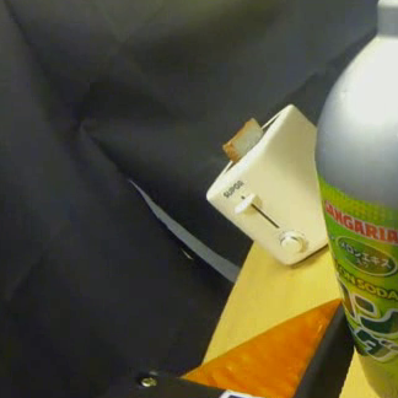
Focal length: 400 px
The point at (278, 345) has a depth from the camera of 12 centimetres.
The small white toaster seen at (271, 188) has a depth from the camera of 47 centimetres.
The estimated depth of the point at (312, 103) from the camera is 76 centimetres.
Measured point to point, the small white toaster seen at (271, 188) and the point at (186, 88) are 49 centimetres apart.
